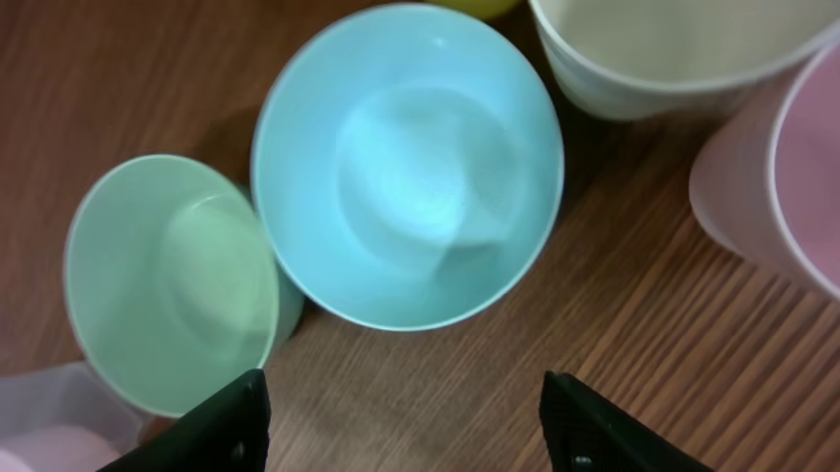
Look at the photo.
Q: Based on the wrist camera image, which vertical direction must the end effector shift to point directly at the pale pink bowl seen at (788, 171)?
up
To aim straight at the cream bowl seen at (670, 53), how far up or down in the gripper's own frame should the gripper travel?
up: 7 cm
With a tolerance of 3 cm, is the gripper pointed at the light blue bowl seen at (408, 165)? Reply YES or NO.
YES
Which direction and how far sideways to align the fingertips with the pale pink bowl seen at (788, 171)?
right: 14 cm
Range to the light blue bowl seen at (408, 165)?
20 cm
Please estimate how far the pale pink bowl seen at (788, 171) lies ahead of the gripper tips along its pointing axis.
9 cm
